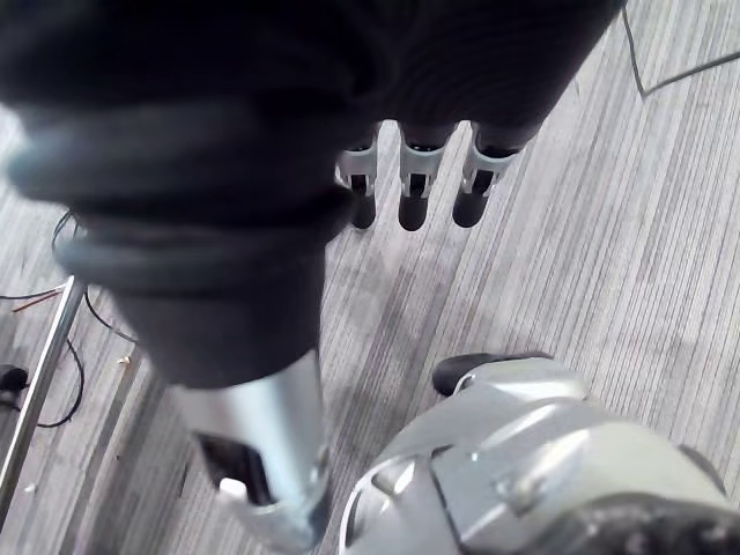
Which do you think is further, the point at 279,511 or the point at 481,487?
the point at 481,487

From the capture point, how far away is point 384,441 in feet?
1.915

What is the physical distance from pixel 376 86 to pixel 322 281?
0.125ft

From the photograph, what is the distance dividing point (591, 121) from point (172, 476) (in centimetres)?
96.4

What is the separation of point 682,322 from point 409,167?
1.851 feet

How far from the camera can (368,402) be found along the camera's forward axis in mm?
599

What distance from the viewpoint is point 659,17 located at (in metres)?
0.573

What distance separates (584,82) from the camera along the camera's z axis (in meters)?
0.585

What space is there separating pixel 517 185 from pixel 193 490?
0.789 meters

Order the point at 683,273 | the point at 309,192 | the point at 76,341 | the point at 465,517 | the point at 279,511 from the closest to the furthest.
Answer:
the point at 309,192 → the point at 279,511 → the point at 465,517 → the point at 683,273 → the point at 76,341

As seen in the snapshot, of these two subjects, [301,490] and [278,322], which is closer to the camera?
[278,322]

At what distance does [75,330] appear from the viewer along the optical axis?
771mm

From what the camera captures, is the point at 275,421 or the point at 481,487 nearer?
the point at 275,421

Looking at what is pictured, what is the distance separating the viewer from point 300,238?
6.3cm

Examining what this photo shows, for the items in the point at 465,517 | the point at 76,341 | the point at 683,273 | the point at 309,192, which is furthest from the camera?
the point at 76,341

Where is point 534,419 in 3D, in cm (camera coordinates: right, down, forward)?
(9.0, 6.6, 18.1)

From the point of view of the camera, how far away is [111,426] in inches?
27.98

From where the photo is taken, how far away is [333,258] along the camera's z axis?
0.657 meters

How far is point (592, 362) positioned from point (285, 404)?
0.570m

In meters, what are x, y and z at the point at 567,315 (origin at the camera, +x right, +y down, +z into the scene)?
(0.316, 0.036, 0.537)

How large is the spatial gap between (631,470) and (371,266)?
51.3 centimetres

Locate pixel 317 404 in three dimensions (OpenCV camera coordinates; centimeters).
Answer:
(-1.1, 2.8, 8.8)

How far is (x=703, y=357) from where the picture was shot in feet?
1.568
